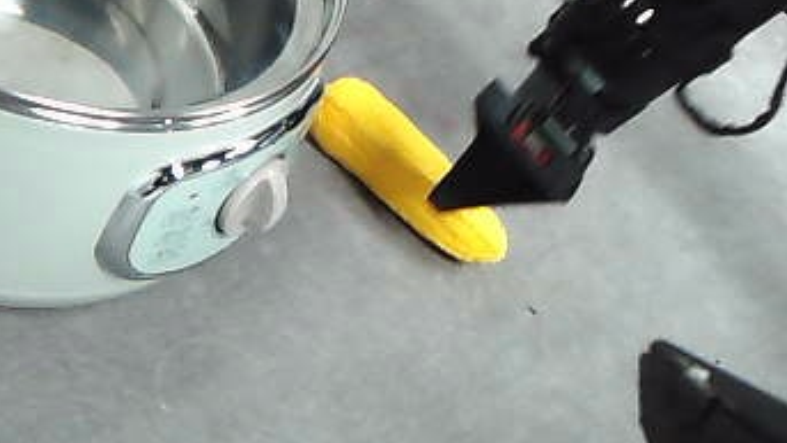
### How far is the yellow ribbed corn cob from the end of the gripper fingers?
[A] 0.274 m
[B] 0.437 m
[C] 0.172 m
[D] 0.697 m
B

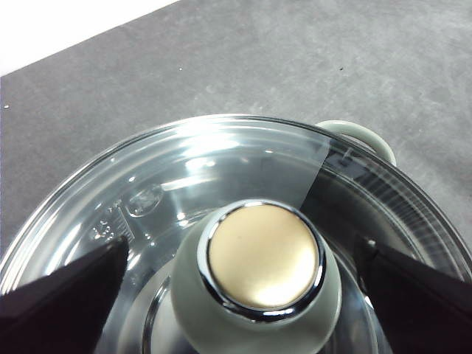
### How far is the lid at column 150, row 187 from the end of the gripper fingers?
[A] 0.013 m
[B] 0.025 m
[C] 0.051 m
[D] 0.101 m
D

